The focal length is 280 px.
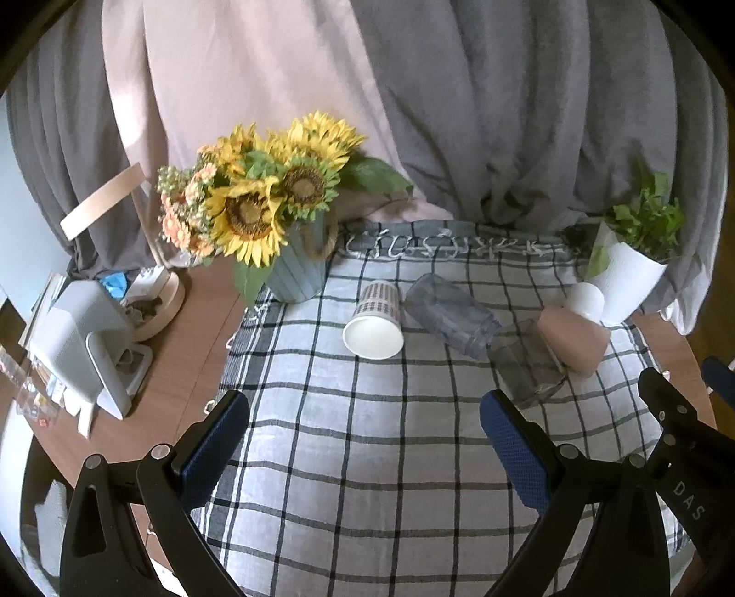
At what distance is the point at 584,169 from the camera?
1.168ft

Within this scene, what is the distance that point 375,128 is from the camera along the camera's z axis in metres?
0.383

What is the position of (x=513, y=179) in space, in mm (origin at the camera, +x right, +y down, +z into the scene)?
(256, -227, 395)

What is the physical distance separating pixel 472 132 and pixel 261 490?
0.538 metres

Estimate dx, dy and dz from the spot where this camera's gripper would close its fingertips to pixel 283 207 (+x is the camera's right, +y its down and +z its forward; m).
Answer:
(-0.076, -0.133, 0.115)

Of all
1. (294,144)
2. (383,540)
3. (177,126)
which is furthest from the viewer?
(177,126)

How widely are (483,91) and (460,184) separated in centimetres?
17.1

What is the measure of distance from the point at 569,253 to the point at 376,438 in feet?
1.614

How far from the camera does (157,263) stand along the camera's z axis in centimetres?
50.4

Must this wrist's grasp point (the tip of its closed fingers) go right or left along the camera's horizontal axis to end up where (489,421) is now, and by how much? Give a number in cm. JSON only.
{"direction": "right", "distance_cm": 4.9}

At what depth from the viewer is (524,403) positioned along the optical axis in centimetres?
28.9

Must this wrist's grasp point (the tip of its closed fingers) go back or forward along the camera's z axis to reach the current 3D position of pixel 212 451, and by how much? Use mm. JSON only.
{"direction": "back", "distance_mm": 59}

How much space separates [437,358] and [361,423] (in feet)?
0.416

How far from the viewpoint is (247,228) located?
0.860 feet

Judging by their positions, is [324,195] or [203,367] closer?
[324,195]

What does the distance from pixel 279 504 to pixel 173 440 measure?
0.180m

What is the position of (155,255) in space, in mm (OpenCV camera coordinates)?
(-465, -125, 492)

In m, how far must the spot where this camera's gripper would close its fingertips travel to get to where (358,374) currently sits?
0.218

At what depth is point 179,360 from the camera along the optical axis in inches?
15.03

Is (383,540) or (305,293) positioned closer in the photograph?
(383,540)

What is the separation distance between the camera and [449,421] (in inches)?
11.41

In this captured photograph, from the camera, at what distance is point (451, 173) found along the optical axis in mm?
416

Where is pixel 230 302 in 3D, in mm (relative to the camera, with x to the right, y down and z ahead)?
(-238, -16, 463)

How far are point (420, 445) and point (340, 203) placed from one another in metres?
0.397

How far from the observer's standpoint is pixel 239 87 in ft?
0.989

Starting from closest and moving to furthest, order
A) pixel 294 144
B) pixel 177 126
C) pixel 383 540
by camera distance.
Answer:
pixel 383 540, pixel 294 144, pixel 177 126

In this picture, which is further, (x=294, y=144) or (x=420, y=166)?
(x=420, y=166)
